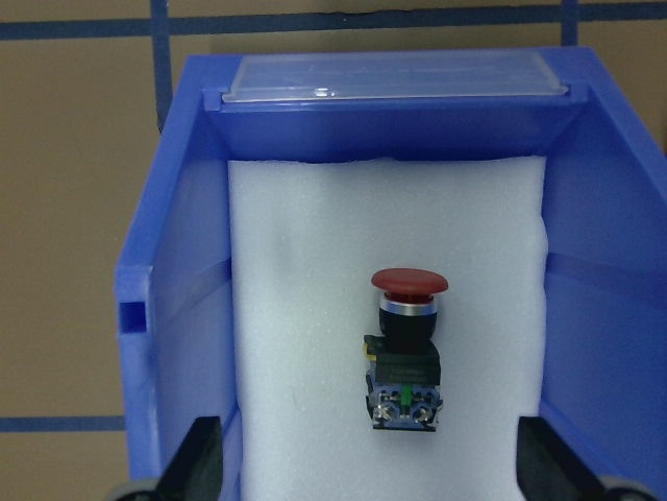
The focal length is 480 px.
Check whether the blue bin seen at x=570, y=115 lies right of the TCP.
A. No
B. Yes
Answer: B.
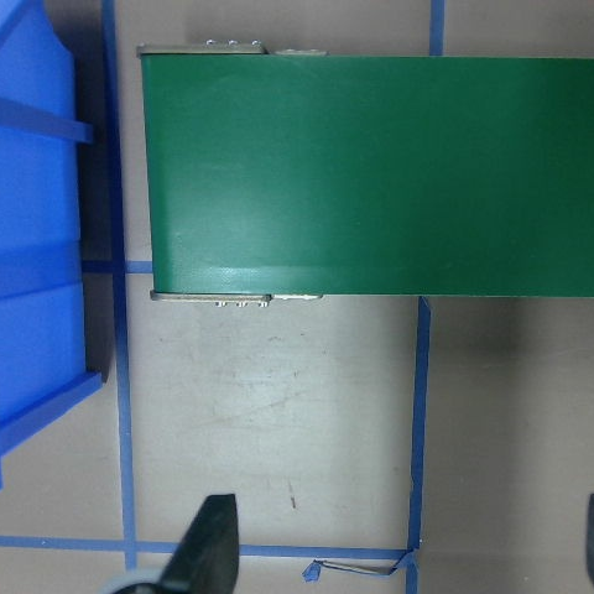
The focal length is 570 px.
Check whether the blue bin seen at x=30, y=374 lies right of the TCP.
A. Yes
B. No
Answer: B.
